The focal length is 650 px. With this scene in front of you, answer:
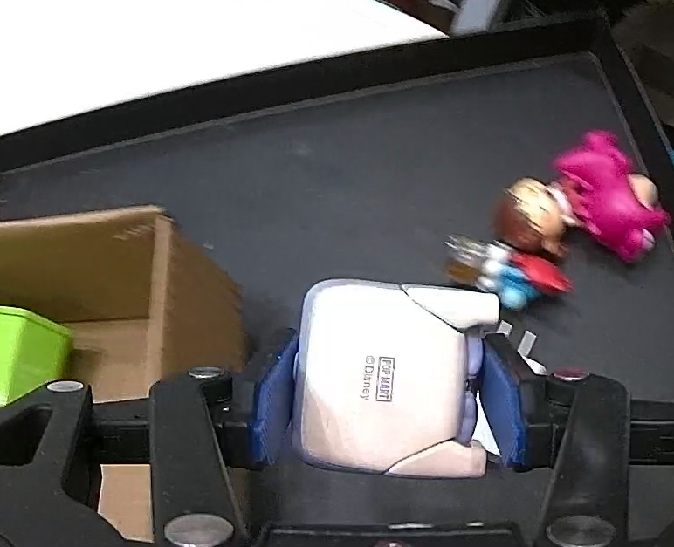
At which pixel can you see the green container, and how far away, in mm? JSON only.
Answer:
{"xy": [10, 354], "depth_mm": 278}

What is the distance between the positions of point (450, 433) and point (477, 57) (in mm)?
290

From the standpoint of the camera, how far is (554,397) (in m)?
0.098

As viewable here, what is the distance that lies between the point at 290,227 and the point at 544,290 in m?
0.138

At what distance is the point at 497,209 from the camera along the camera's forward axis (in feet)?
1.086

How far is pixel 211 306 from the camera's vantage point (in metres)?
0.267

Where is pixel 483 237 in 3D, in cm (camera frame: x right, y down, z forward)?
(7.5, -1.8, 32.6)

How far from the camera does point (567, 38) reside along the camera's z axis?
351mm

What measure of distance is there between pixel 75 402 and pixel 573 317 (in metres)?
0.261

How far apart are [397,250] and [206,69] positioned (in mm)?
189

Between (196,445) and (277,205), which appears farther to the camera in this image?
(277,205)

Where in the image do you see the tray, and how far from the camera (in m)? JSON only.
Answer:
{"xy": [285, 187], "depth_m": 0.358}

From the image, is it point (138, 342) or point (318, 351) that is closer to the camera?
point (318, 351)

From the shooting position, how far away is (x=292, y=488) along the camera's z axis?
29.0cm

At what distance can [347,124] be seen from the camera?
14.45 inches

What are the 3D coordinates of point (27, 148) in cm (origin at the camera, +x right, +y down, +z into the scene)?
(-20.3, -7.5, 38.3)

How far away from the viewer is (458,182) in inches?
13.42

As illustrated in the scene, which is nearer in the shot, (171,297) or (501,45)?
(171,297)

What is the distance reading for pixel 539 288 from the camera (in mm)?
288
